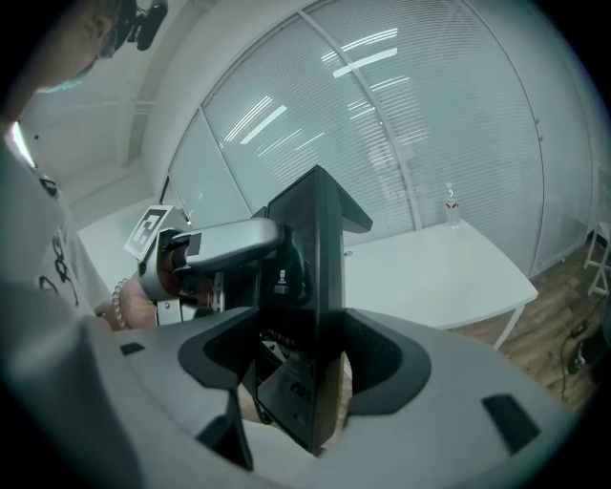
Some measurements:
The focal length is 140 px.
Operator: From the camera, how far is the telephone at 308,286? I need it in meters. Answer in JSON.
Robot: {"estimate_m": 0.099}
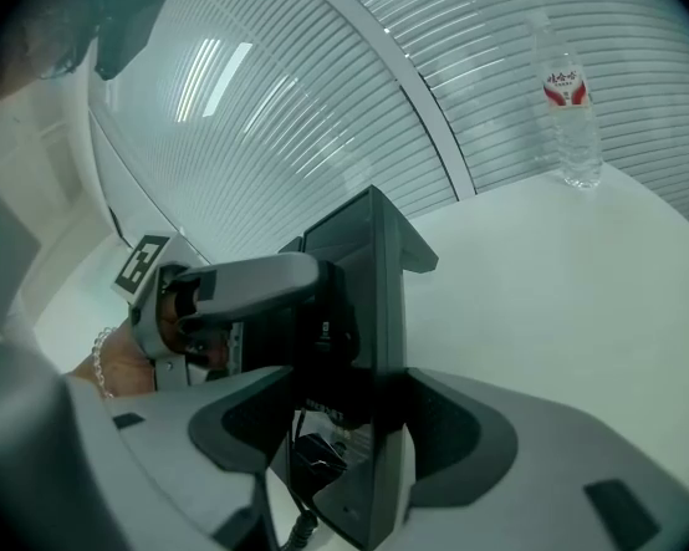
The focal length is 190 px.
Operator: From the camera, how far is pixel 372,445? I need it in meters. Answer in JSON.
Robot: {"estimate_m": 0.077}
